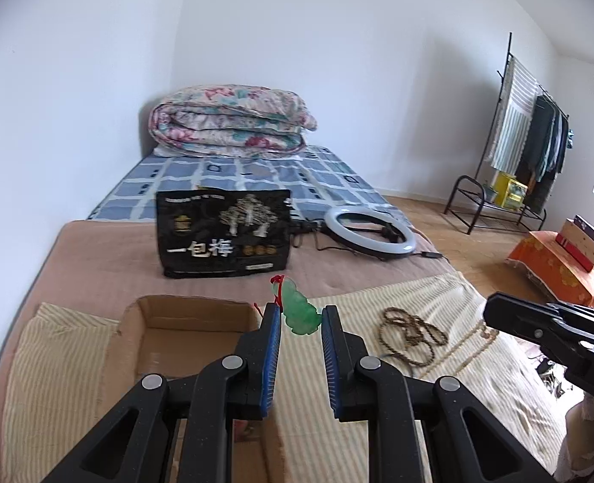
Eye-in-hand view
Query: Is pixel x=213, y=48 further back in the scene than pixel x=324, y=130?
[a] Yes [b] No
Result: [b]
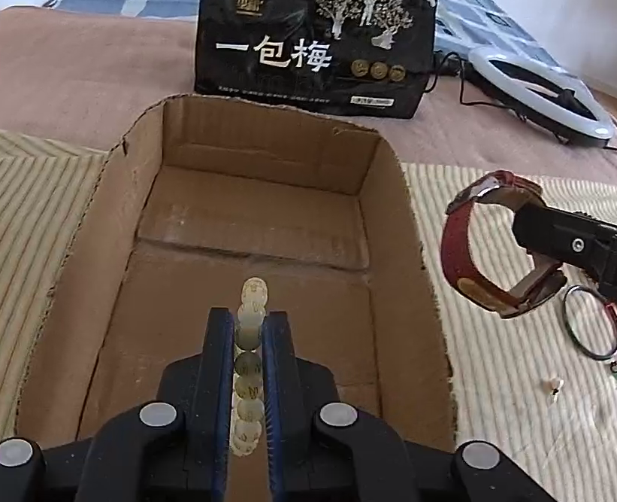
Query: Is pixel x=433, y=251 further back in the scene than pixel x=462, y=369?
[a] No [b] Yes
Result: [b]
